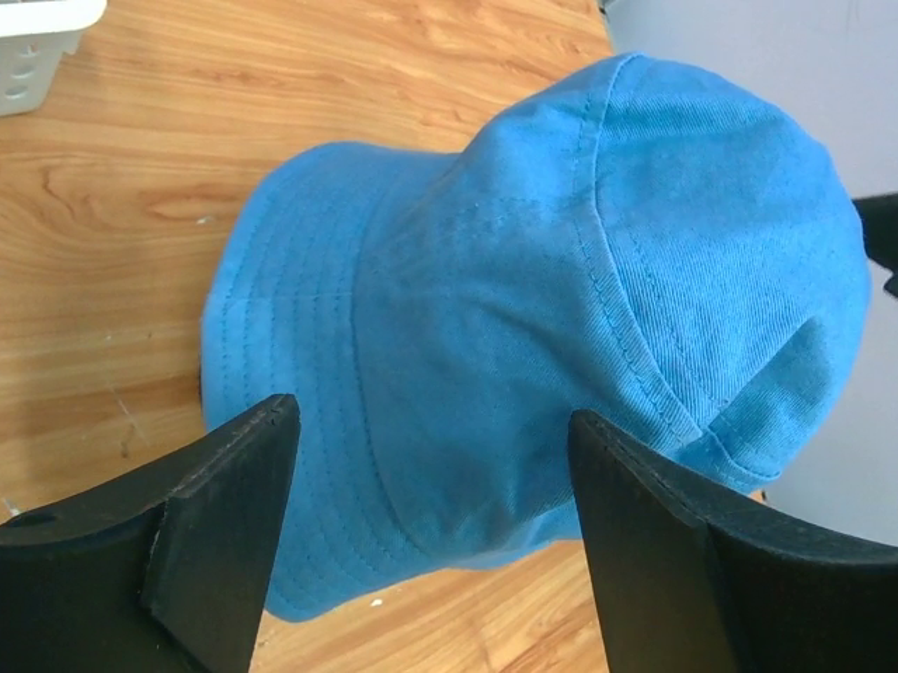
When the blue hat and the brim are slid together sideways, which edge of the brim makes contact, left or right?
right

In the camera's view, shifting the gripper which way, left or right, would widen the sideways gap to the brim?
right

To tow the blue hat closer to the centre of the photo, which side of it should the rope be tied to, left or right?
left

